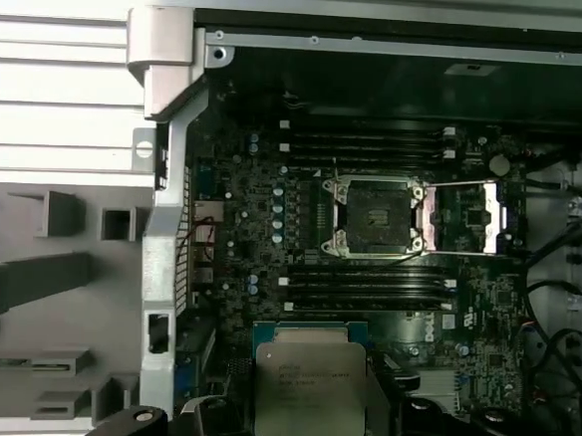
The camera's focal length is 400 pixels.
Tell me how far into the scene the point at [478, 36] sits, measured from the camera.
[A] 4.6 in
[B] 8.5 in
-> B
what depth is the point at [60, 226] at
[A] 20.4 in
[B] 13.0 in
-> B
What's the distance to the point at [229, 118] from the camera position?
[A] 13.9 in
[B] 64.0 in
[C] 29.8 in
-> A
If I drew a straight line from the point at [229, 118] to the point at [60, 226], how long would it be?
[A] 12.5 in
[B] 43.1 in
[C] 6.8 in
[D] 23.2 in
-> C
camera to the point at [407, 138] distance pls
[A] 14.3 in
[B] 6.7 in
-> A
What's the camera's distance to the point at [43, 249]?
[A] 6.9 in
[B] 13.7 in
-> B
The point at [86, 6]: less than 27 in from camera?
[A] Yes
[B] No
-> A
